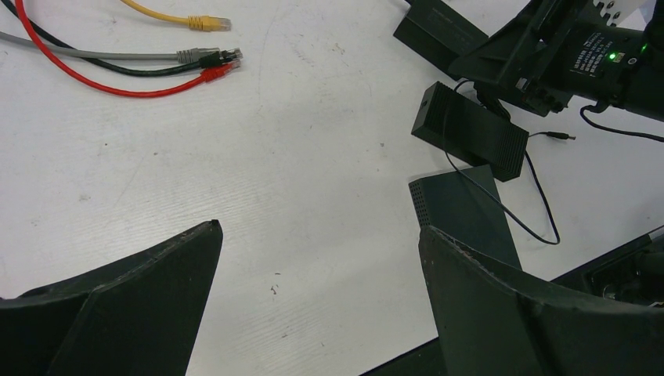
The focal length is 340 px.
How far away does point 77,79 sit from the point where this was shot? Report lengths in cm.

The camera is 31.4cm from point 77,79.

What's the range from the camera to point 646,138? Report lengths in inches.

I'd say 20.4in.

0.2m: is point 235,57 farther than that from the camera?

Yes.

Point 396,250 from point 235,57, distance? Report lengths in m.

roughly 0.265m

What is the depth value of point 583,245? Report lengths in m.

Around 0.447m.

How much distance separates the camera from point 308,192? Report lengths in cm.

I'd estimate 35.9cm.

